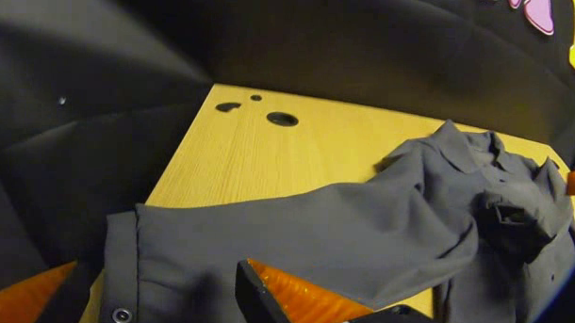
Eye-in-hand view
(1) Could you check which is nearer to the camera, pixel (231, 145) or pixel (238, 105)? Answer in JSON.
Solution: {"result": "pixel (231, 145)"}
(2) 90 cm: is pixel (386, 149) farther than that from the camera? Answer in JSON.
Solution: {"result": false}
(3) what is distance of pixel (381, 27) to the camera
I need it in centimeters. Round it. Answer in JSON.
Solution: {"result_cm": 48}
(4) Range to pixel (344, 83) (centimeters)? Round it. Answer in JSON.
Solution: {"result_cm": 59}
